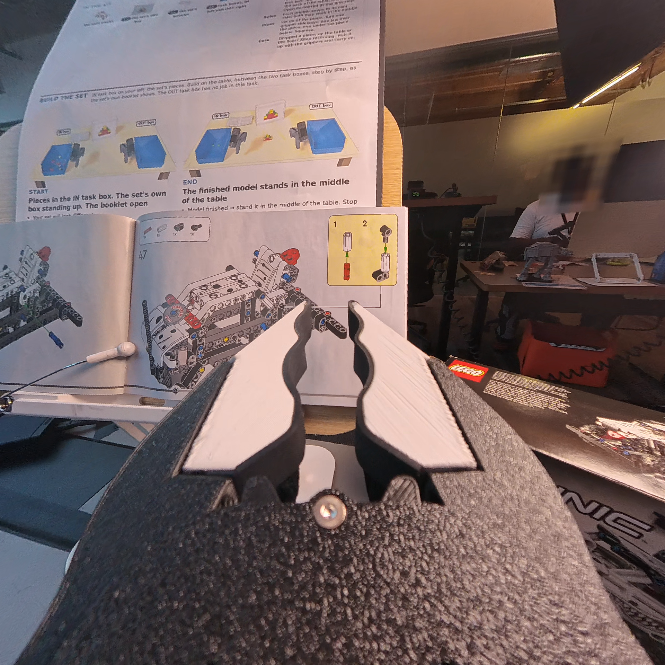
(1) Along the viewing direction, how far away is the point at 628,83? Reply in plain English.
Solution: Estimated at 266.3 cm.
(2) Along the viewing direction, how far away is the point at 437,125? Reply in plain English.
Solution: About 304.2 cm.
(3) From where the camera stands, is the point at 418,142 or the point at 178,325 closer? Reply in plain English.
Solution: The point at 178,325, I think.
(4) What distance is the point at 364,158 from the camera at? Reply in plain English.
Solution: About 18.2 cm from the camera.
